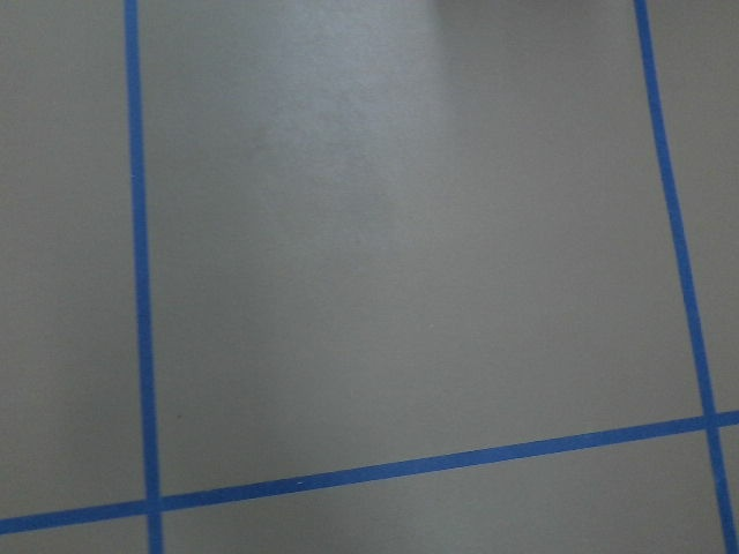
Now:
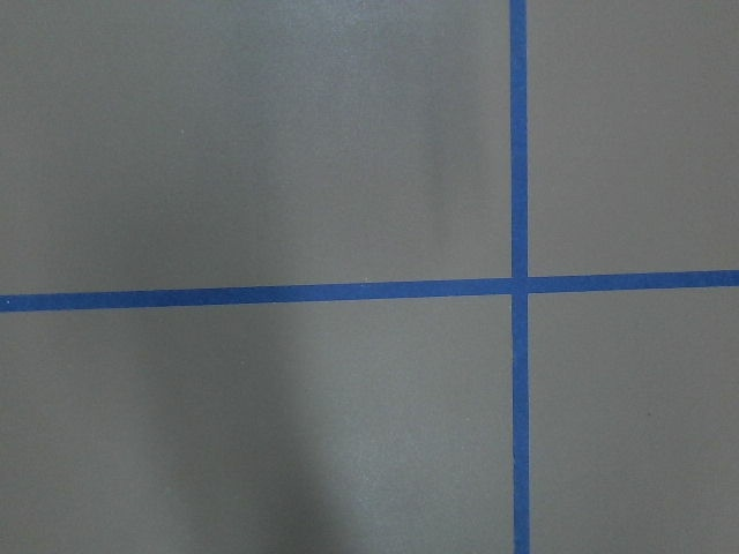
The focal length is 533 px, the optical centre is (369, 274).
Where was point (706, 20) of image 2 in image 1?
out of view
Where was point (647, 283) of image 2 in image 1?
out of view
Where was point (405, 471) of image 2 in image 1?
out of view
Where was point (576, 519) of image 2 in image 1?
out of view
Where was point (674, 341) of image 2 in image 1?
out of view
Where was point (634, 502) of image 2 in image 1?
out of view
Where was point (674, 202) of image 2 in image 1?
out of view
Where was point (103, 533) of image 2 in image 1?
out of view
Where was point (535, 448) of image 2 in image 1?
out of view
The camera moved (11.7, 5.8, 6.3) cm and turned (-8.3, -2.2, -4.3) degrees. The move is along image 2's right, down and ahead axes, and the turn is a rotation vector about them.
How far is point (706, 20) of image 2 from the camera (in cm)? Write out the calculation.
Same point in image 1: out of view, so can't triangulate
Estimated depth ≈ 32.3 cm
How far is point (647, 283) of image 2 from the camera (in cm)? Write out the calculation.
Same point in image 1: out of view, so can't triangulate
Estimated depth ≈ 33.3 cm
